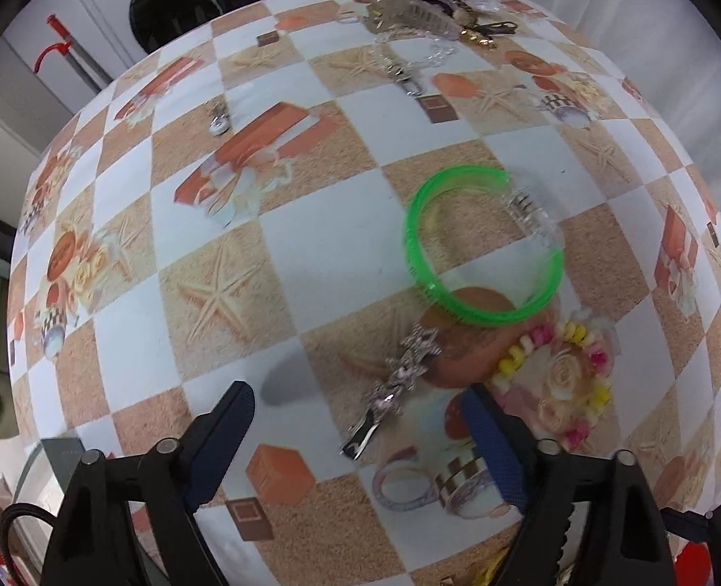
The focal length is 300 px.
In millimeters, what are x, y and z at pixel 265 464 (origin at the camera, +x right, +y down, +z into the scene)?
(-42, 76, 113)

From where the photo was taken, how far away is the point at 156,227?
0.146 m

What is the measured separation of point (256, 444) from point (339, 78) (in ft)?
0.731

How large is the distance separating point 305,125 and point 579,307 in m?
0.182

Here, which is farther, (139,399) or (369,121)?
(369,121)

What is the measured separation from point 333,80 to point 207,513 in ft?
0.887

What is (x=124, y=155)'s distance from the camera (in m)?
0.167

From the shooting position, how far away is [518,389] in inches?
4.54

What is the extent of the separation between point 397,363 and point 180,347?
0.105 meters

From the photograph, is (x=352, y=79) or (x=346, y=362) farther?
(x=352, y=79)

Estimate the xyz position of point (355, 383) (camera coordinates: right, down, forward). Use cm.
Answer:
(-0.2, 3.7, 12.0)

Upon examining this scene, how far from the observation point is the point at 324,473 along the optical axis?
0.365 feet

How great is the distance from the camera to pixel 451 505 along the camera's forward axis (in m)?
0.104

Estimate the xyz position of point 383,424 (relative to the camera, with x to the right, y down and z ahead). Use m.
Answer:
(0.010, 0.055, 0.115)

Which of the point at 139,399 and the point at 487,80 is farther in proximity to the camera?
the point at 487,80

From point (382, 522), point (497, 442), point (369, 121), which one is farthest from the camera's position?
point (369, 121)

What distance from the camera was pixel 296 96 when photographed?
0.164 meters

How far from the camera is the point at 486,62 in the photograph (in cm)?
16.9

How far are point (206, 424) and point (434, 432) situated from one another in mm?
89

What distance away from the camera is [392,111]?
155mm

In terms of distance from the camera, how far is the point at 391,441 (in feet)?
0.373

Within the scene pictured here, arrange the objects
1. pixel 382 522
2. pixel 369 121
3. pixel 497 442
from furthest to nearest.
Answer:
pixel 369 121 > pixel 382 522 > pixel 497 442

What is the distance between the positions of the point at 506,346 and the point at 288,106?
7.32 inches
